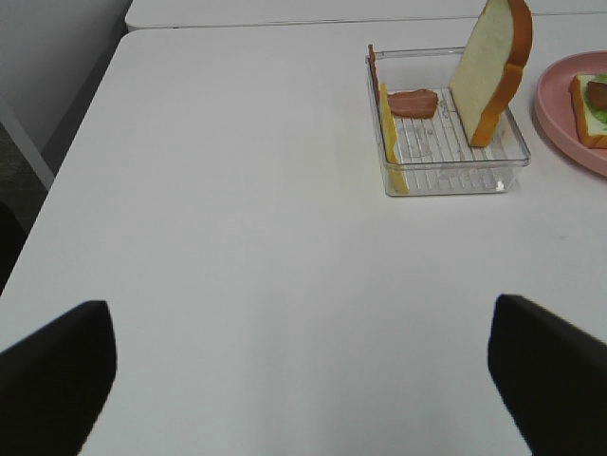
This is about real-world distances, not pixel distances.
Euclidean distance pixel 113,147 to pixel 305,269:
27.3 cm
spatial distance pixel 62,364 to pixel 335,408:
27.7 cm
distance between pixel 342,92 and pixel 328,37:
12.7 cm
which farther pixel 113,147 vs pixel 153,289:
pixel 113,147
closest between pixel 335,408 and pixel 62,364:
pixel 62,364
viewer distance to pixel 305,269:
41.7 cm
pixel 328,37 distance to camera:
66.3 cm
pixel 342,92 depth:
58.2 cm
